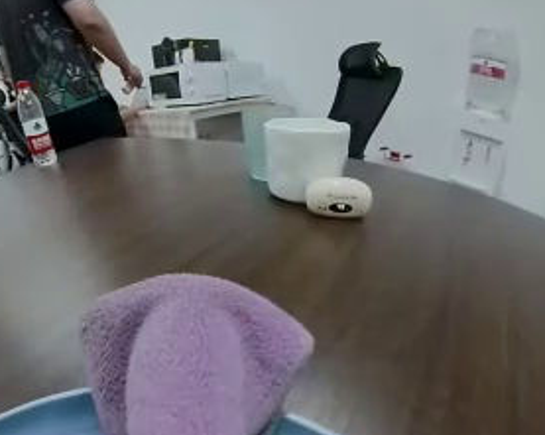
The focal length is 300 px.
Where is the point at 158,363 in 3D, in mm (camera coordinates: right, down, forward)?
(-36, 47, 84)

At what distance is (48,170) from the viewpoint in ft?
2.03

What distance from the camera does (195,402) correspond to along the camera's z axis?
0.08 metres

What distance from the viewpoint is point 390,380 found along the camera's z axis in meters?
0.16

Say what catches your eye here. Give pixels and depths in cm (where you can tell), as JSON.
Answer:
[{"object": "cloth", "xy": [189, 390], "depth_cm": 8.0}, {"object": "person", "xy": [50, 14]}]

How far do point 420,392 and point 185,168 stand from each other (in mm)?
487

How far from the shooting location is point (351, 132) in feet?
5.53

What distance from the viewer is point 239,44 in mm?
2823

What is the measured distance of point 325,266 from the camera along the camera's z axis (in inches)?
10.31

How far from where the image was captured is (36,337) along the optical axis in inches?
6.09

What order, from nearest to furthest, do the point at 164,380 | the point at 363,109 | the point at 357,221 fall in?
the point at 164,380 → the point at 357,221 → the point at 363,109

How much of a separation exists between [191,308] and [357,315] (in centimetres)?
14.6

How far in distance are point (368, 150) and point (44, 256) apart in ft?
7.93

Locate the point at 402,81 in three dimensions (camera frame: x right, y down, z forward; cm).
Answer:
(94.1, -98.5, 221.7)

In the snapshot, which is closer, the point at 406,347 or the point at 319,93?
the point at 406,347

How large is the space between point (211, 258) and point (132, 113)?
2.18 metres

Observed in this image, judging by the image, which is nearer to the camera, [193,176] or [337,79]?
[193,176]

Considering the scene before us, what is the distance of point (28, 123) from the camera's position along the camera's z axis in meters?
0.64
